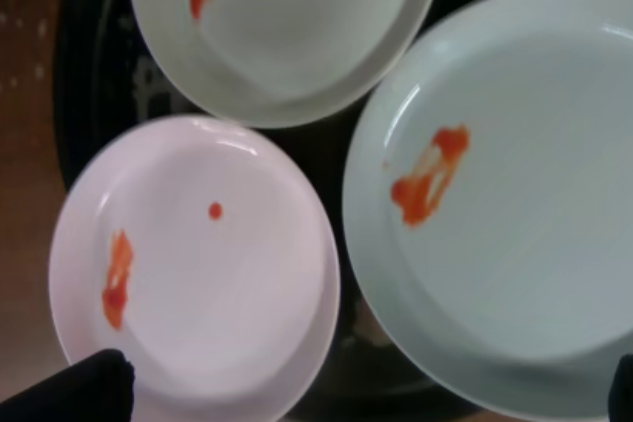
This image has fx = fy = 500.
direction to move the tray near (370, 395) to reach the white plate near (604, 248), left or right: right
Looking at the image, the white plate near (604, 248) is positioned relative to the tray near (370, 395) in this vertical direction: up.
